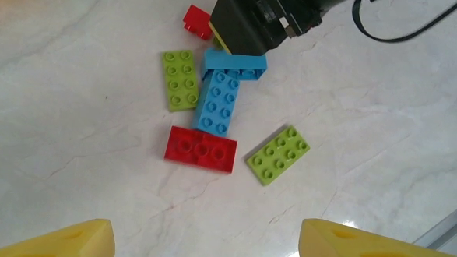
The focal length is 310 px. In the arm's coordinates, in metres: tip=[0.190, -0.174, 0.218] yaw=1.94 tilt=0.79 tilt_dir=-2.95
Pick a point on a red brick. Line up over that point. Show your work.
Red brick: pixel (200, 149)
Going straight down, the gripper lands at: (168, 225)
Gap right in the image ≈ 0.027 m
Gap up in the image ≈ 0.067 m
Image right, in the arm's axes = (cos(yaw), sin(yaw)) = (cos(1.94), sin(1.94)) = (-0.361, 0.933)
Image up, in the arm's axes = (-sin(yaw), cos(yaw)) = (-0.933, -0.361)
Move = gap right · image right + gap up · image up = 0.027 · (-0.361, 0.933) + 0.067 · (-0.933, -0.361) = (-0.072, 0.001) m
Target = tip + move = (0.190, -0.174) + (-0.072, 0.001) = (0.118, -0.173) m
Length of the move = √((-0.072)² + 0.001²) = 0.072 m
Lined up already (within 0.02 m)? 0.072 ≥ 0.02, so no
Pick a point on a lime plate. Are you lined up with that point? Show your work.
Lime plate: pixel (279, 156)
Going straight down, the gripper lands at: (168, 225)
Gap right in the image ≈ 0.109 m
Gap up in the image ≈ 0.065 m
Image right, in the arm's axes = (cos(yaw), sin(yaw)) = (cos(1.94), sin(1.94)) = (-0.361, 0.933)
Image up, in the arm's axes = (-sin(yaw), cos(yaw)) = (-0.933, -0.361)
Move = gap right · image right + gap up · image up = 0.109 · (-0.361, 0.933) + 0.065 · (-0.933, -0.361) = (-0.100, 0.078) m
Target = tip + move = (0.190, -0.174) + (-0.100, 0.078) = (0.090, -0.096) m
Length of the move = √((-0.100)² + 0.078²) = 0.127 m
Lined up (within 0.02 m)? 0.127 ≥ 0.02, so no
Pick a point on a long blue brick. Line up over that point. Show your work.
Long blue brick: pixel (218, 100)
Going straight down, the gripper lands at: (168, 225)
Gap right in the image ≈ 0.045 m
Gap up in the image ≈ 0.116 m
Image right, in the arm's axes = (cos(yaw), sin(yaw)) = (cos(1.94), sin(1.94)) = (-0.361, 0.933)
Image up, in the arm's axes = (-sin(yaw), cos(yaw)) = (-0.933, -0.361)
Move = gap right · image right + gap up · image up = 0.045 · (-0.361, 0.933) + 0.116 · (-0.933, -0.361) = (-0.124, 0.000) m
Target = tip + move = (0.190, -0.174) + (-0.124, 0.000) = (0.066, -0.174) m
Length of the move = √((-0.124)² + 0.000²) = 0.124 m
Lined up already (within 0.02 m)? 0.124 ≥ 0.02, so no
